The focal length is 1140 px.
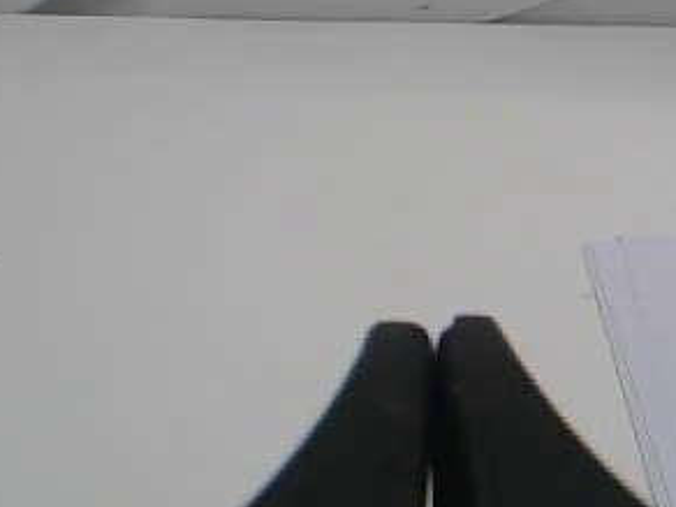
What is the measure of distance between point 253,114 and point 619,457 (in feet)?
0.971

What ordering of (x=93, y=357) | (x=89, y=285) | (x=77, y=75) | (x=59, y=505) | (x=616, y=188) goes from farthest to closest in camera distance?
(x=77, y=75) → (x=616, y=188) → (x=89, y=285) → (x=93, y=357) → (x=59, y=505)

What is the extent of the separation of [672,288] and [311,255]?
15.4 cm

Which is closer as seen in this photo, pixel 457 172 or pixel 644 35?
pixel 457 172

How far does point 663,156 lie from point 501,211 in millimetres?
100

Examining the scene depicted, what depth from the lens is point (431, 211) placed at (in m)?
0.523

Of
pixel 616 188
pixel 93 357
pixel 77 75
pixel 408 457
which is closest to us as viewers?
pixel 408 457

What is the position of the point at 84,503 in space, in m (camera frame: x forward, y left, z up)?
(0.391, 0.082, -0.080)

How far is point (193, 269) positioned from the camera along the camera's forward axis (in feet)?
1.626

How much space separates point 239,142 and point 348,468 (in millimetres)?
506

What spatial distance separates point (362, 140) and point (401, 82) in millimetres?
70

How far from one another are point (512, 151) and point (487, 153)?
0.013m

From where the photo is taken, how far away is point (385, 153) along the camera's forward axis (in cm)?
57.0

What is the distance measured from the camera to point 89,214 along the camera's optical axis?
21.06 inches

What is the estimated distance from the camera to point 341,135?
1.929 feet

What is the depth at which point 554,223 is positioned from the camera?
1.679 ft

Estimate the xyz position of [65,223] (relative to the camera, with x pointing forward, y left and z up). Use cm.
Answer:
(52.8, 12.2, 1.4)

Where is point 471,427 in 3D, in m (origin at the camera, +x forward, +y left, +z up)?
(0.094, -0.011, -0.014)

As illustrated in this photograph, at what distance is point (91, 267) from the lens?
50.0 cm

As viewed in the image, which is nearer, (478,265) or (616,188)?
(478,265)

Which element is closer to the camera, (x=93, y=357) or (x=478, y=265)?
(x=93, y=357)

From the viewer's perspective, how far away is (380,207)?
20.80 inches

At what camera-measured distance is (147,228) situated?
0.522 metres
